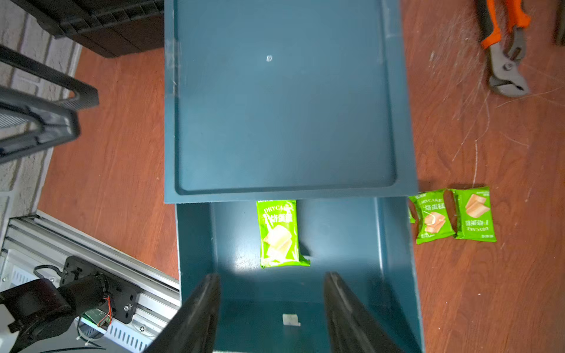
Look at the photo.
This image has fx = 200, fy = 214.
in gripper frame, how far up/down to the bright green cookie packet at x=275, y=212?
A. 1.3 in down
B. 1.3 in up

A. 1.3 in down

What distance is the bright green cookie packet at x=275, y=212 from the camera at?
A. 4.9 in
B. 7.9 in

B. 7.9 in

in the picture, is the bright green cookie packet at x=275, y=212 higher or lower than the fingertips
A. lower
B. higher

B. higher

